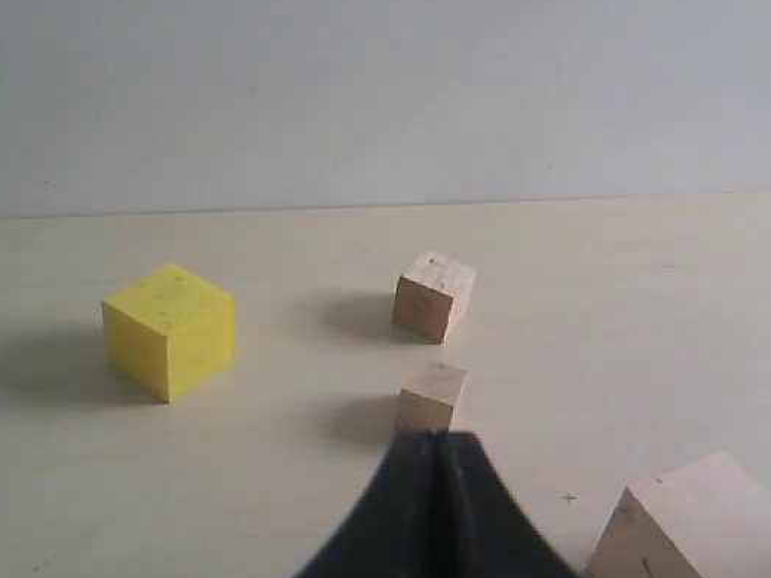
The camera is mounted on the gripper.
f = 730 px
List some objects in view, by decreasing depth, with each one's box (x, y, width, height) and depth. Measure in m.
1. wooden block: [392, 251, 83, 92]; 0.578 m
2. wooden block: [395, 361, 73, 68]; 0.491 m
3. yellow block: [103, 263, 132, 138]; 0.469 m

